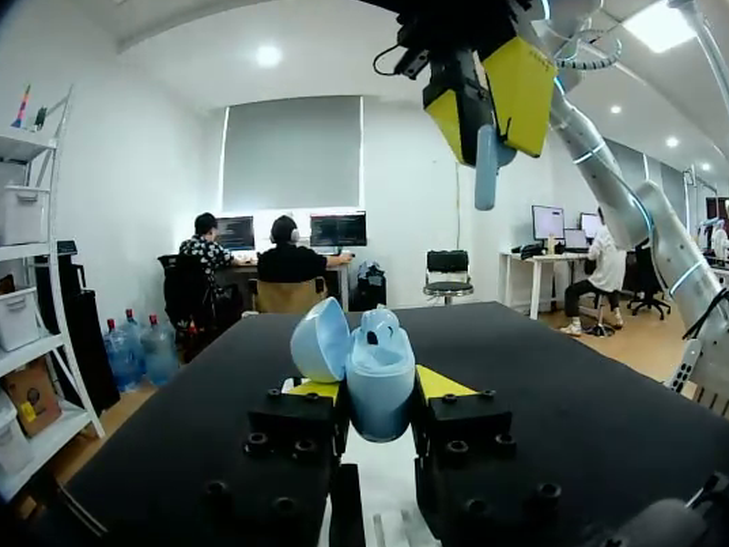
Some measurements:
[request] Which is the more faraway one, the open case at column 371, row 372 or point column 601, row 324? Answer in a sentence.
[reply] From the camera's viewpoint, the farther of the open case at column 371, row 372 and point column 601, row 324 is point column 601, row 324.
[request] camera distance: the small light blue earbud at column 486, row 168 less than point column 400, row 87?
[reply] yes
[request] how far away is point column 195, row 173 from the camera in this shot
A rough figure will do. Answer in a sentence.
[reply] Measured from the camera, point column 195, row 173 is 2.6 meters away.
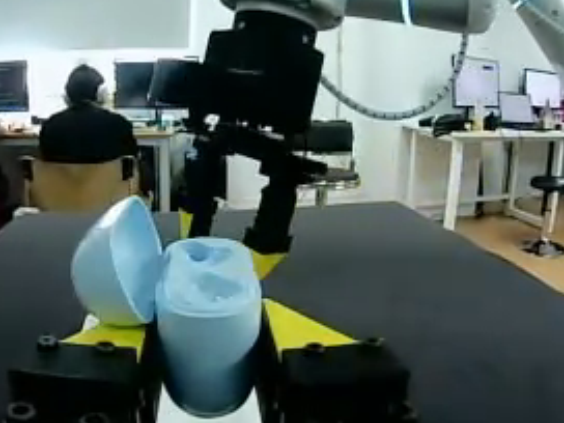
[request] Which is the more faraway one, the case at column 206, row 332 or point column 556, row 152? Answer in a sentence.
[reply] From the camera's viewpoint, the farther of the case at column 206, row 332 and point column 556, row 152 is point column 556, row 152.
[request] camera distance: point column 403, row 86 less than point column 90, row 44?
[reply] no
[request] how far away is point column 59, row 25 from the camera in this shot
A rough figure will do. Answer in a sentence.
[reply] Measured from the camera, point column 59, row 25 is 2.4 meters away.
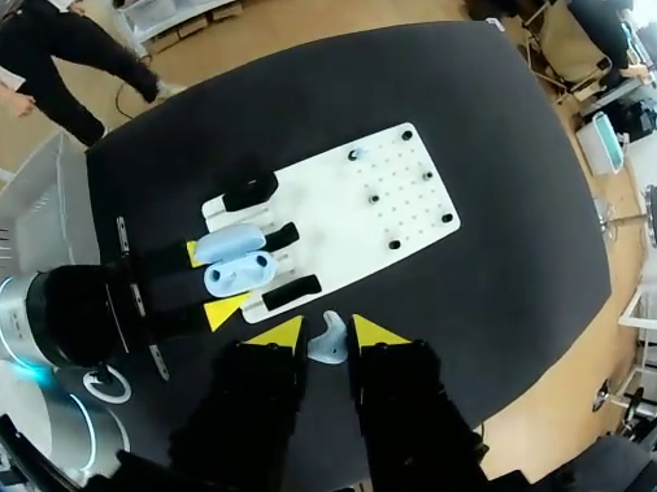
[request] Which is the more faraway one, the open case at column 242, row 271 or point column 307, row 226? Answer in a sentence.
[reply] From the camera's viewpoint, the farther of the open case at column 242, row 271 and point column 307, row 226 is point column 307, row 226.
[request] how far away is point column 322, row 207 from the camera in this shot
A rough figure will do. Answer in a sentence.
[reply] Measured from the camera, point column 322, row 207 is 0.3 meters away.
